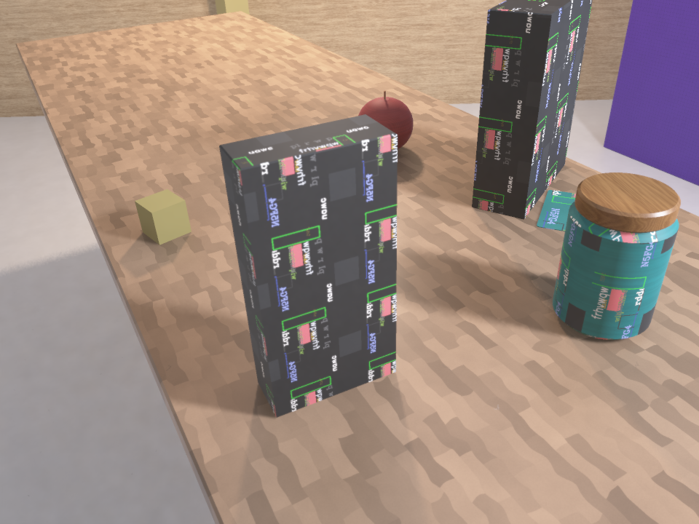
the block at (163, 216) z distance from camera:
0.604m.
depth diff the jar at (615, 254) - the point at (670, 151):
-1.695m.
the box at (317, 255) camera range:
0.364m.
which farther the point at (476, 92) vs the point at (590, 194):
The point at (476, 92).
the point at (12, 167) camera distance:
2.420m.
